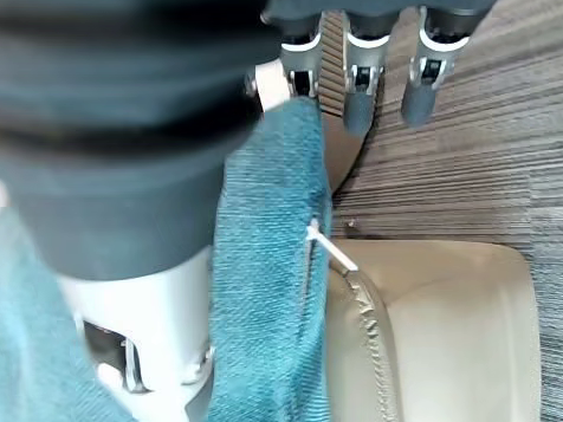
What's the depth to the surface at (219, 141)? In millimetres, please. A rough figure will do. About 54 millimetres.
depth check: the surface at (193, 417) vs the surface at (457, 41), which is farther The surface at (457, 41).
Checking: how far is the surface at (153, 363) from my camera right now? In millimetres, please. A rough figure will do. About 66 millimetres.
